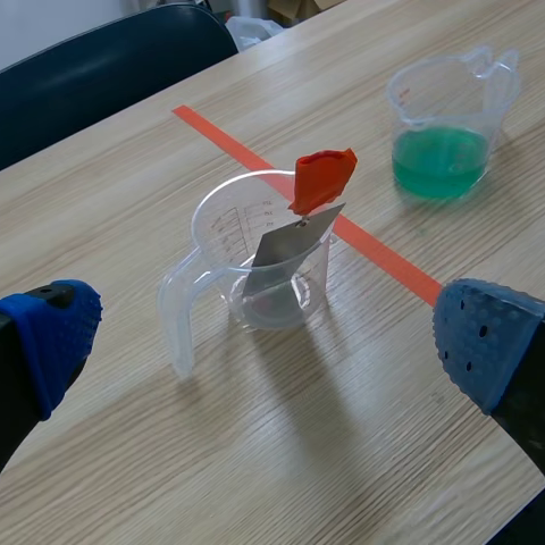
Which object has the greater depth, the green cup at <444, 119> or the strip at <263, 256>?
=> The green cup, I'd say.
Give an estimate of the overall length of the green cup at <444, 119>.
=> Maybe 11.6 centimeters.
